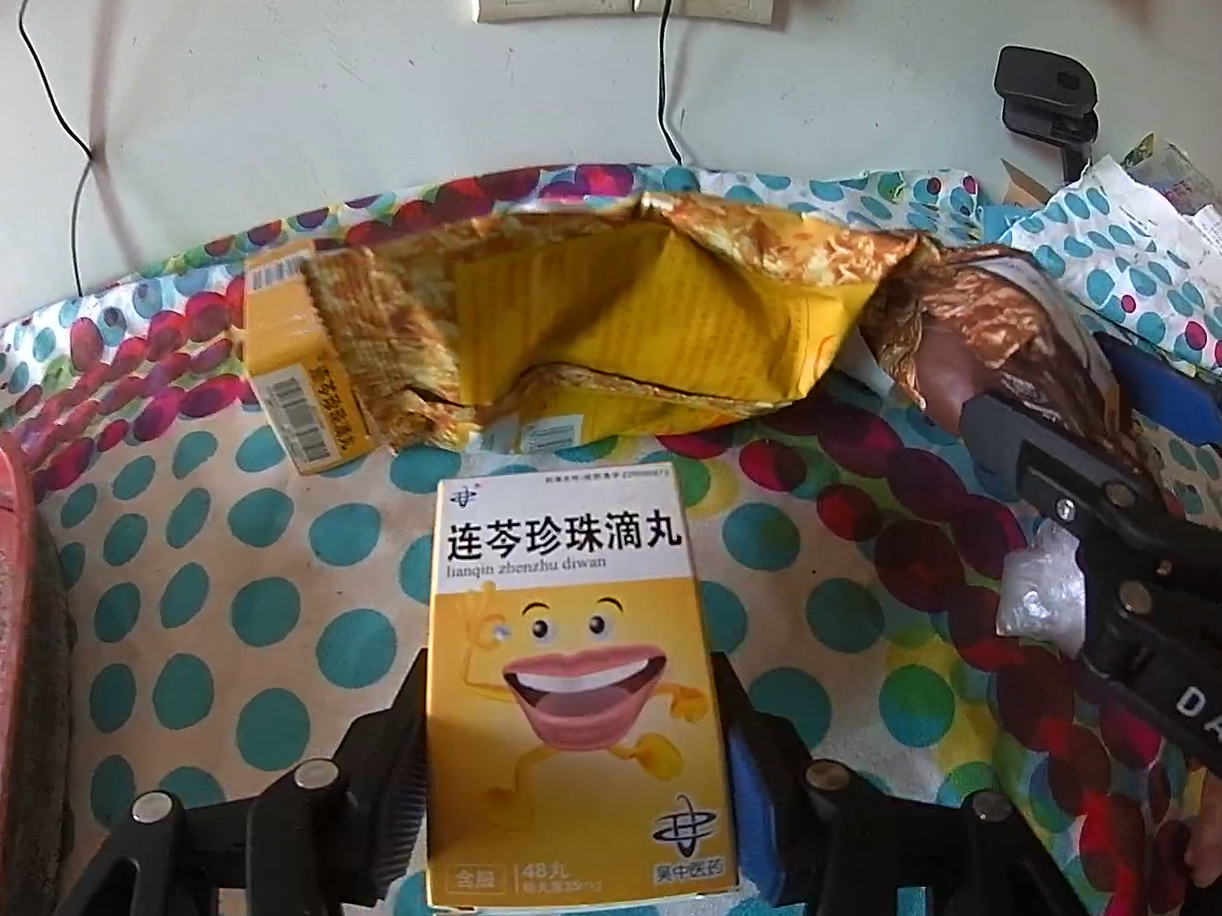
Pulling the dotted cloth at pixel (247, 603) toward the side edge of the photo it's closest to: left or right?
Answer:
Left.
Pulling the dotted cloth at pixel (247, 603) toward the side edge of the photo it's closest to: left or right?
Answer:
Left.
